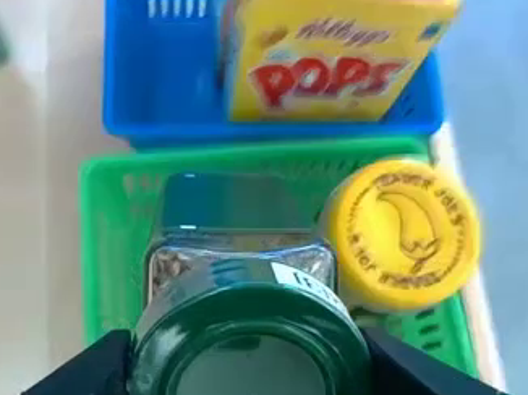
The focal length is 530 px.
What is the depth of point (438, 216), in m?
0.165
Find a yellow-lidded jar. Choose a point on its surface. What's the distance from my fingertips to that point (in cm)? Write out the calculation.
Where the fingertips would meet: pixel (256, 357), depth ≈ 10.9 cm
Yellow-lidded jar: pixel (399, 232), depth ≈ 16.5 cm
Forward = object depth - fingertip depth = 16.5 - 10.9 = 5.6 cm
Right of the fingertips ≈ 5.0 cm
Down from the fingertips ≈ -2.9 cm
Total distance = √(forward² + right² + down²) = √(5.6² + 5.0² + (-2.9)²) = 8.0 cm
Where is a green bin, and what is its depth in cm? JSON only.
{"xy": [114, 222], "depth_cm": 24.8}
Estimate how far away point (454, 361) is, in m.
0.216
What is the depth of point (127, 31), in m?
0.262
